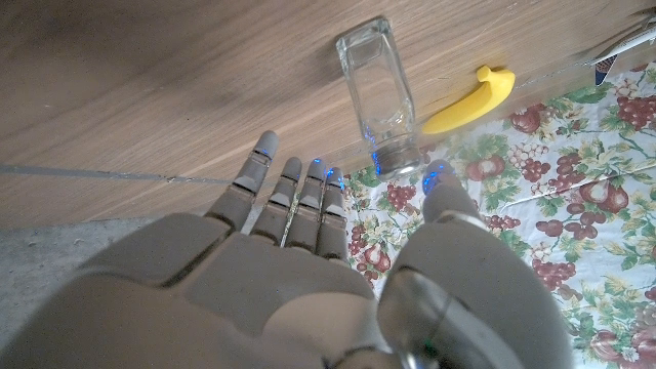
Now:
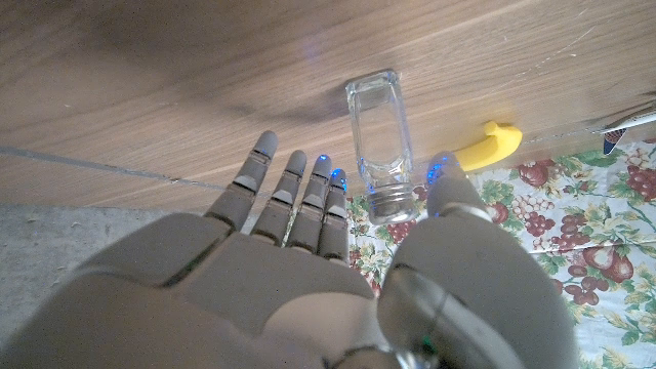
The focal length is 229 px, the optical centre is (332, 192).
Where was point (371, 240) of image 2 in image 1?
[373, 212]
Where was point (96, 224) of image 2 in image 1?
[99, 238]
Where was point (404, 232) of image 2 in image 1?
[405, 200]
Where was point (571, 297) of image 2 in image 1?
[571, 234]
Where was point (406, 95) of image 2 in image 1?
[398, 46]
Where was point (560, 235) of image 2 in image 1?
[556, 177]
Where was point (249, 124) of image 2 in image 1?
[240, 103]
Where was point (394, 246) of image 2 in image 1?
[397, 215]
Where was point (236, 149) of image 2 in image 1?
[229, 134]
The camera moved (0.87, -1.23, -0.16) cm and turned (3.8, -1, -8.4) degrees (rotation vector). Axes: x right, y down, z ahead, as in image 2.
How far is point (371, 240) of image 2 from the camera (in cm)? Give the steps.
Match in image 1: (373, 212)
Lens distortion: small
Corrected for the turn = (373, 212) rotated by (-3.8, 1, 8.4) degrees = (373, 234)
Disparity in y = 234 - 240 = -6 px, too small to triangulate
Depth: about 75.5 cm
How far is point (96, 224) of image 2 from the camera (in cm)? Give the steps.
Match in image 1: (99, 238)
Lens distortion: small
Corrected for the turn = (99, 238) rotated by (-3.8, 1, 8.4) degrees = (99, 219)
Disparity in y = 219 - 224 = -5 px, too small to triangulate
Depth: about 41.9 cm
